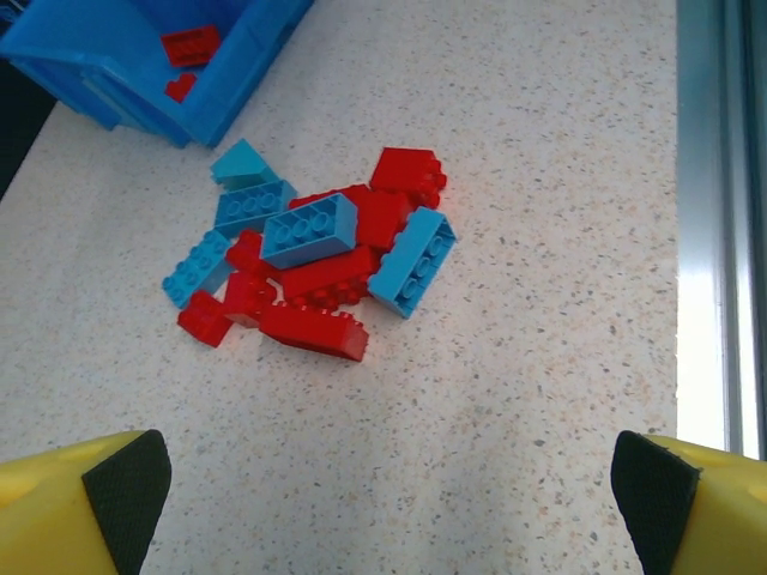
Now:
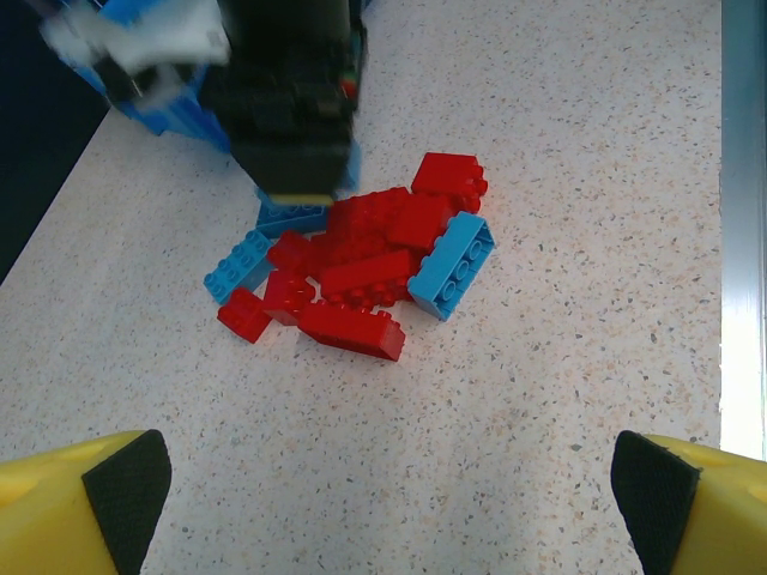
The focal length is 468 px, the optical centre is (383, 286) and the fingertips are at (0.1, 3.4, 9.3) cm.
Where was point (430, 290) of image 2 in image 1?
[391, 289]
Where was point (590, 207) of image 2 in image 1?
[550, 198]
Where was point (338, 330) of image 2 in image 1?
[300, 332]
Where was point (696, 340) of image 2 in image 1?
[654, 331]
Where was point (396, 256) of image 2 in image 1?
[356, 254]
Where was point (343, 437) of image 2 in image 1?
[309, 441]
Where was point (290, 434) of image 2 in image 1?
[256, 439]
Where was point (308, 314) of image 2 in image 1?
[270, 317]
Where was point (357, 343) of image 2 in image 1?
[320, 345]
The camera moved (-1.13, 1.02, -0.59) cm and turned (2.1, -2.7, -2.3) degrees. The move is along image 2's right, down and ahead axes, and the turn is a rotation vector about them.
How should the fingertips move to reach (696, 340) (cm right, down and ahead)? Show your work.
Match in image 1: (654, 331)
Lens distortion: small
With the camera's turn undone = (654, 331) rotated by (-2.1, 2.7, 2.3) degrees = (683, 362)
Shift in y = 362 - 340 = 22 px
Pixels from centre = 362 - 286 = 76 px
Depth = (focal length × move down - pixels from centre × move ahead) / shift = (468 × 1.02 - 76 × (-0.59)) / 22 = (477.36 - (-44.84)) / 22 = 522.2 / 22 = 23.7 cm
Right of the camera ≈ 16.1 cm
Down from the camera ≈ 2.8 cm
Offset = (right, down, depth) - fingertips = (16.1, 2.8, 23.7) - (0.1, 3.4, 9.3) = (16.0, -0.6, 14.4) cm
Between the fingers? no
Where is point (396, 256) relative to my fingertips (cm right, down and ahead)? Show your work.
Match in image 1: (356, 254)
Lens distortion: small
With the camera's turn undone = (356, 254) rotated by (-2.1, 2.7, 2.3) degrees = (379, 271)
Shift in x = 379 - 396 = -17 px
Pixels from centre = 379 - 383 = -4 px
Depth = (focal length × move right - pixels from centre × move ahead) / shift = (468 × (-1.13) - (-4) × (-0.59)) / (-17) = (-528.84 - 2.36) / (-17) = -531.2 / (-17) = 31.2 cm
Right of the camera = (x - centre x) × depth / focal length = (396 - 383) × 31.2 / 468 = 0.9 cm
Down from the camera = (y - centre y) × depth / focal length = (256 - 286) × 31.2 / 468 = -2.0 cm
Offset = (right, down, depth) - fingertips = (0.9, -2.0, 31.2) - (0.1, 3.4, 9.3) = (0.8, -5.4, 21.9) cm
Between the fingers? no
